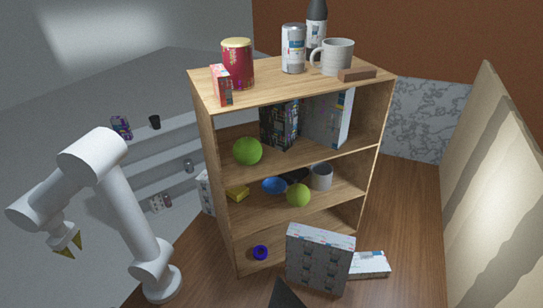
| the surface at column 34, row 290 or the surface at column 346, row 128 nearer camera | The surface at column 346, row 128. |
| depth excess of the can located at column 294, row 47 over the box located at column 221, row 85 | 14cm. |
| Euclidean distance the box located at column 221, row 85 to the surface at column 145, row 223 | 46cm. |
